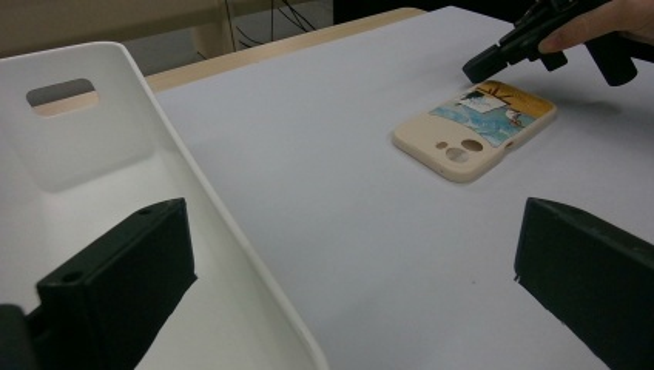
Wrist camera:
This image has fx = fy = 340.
Input: Would you say point (309, 216) sits under 10 cm away from the camera? (yes/no)
Output: No
Input: Would you say point (332, 330) sits under 10 cm away from the camera? (yes/no)
Output: No
Input: Would you say point (428, 310) sits under 40 cm away from the camera? (yes/no)
Output: Yes
